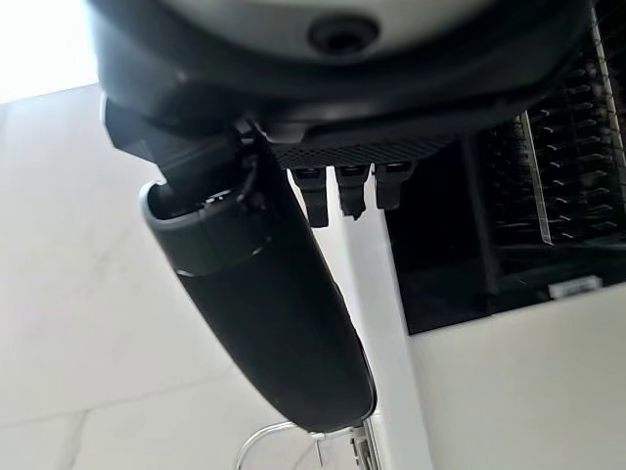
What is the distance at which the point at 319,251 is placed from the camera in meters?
0.072

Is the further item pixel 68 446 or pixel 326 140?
pixel 68 446

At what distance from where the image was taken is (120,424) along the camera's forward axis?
63.3 centimetres

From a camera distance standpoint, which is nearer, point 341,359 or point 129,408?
point 341,359

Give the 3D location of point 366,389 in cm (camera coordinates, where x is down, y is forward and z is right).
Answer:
(4.1, 8.5, 1.5)

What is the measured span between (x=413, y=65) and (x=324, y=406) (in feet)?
0.262

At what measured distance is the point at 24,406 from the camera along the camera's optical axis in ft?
2.104

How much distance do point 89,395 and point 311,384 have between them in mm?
796

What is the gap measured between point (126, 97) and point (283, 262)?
0.040 m

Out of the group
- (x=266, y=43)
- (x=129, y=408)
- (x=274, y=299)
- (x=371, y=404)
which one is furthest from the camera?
(x=129, y=408)

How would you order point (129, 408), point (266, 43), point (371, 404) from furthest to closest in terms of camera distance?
point (129, 408) > point (371, 404) > point (266, 43)

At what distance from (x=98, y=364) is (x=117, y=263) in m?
0.222

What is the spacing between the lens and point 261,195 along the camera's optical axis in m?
0.057

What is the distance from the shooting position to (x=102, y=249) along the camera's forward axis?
2.115 ft

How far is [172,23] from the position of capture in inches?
1.57

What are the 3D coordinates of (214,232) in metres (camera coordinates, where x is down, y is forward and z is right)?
(-0.003, 0.057, -0.019)

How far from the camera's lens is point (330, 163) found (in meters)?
0.088

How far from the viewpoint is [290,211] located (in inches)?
2.50

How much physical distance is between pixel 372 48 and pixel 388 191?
141 mm

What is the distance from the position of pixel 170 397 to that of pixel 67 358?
9.69 inches

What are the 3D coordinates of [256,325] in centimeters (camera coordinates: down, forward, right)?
(1.8, 6.7, -1.3)

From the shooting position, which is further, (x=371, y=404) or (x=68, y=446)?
(x=68, y=446)

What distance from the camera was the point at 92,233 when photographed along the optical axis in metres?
0.646
